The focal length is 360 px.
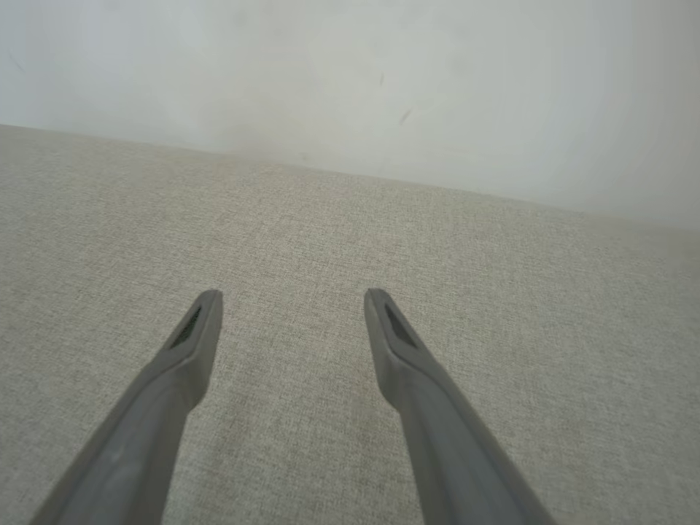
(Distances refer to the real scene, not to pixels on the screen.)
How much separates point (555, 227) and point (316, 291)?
0.608 ft

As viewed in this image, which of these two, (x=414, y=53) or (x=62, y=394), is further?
(x=414, y=53)

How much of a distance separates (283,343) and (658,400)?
0.165 metres

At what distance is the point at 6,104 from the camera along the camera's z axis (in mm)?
498

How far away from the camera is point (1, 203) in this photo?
8.50 inches

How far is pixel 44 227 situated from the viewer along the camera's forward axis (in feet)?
0.654

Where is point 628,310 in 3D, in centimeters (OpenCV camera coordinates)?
(14.7, 2.5, 20.6)

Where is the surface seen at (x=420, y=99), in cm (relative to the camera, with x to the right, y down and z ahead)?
(7.4, -17.3, 39.1)

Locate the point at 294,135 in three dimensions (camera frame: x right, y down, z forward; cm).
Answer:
(-6.9, -16.0, 44.4)

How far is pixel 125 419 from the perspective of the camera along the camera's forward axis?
0.060 metres

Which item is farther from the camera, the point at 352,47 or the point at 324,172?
the point at 352,47

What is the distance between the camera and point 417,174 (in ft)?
1.471

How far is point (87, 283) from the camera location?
171mm

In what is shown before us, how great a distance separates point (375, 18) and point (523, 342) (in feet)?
1.069

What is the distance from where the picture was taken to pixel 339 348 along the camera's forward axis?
0.163 meters

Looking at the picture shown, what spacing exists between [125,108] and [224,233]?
396 mm

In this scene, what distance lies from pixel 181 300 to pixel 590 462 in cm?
18.5

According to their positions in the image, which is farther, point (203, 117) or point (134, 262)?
point (203, 117)

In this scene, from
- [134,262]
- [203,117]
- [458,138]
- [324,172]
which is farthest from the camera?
[203,117]

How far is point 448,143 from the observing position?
416 mm

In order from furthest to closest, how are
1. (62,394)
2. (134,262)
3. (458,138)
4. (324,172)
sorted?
(458,138) > (324,172) > (134,262) > (62,394)

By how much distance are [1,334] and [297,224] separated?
0.537 feet

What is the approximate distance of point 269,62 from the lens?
0.390 metres
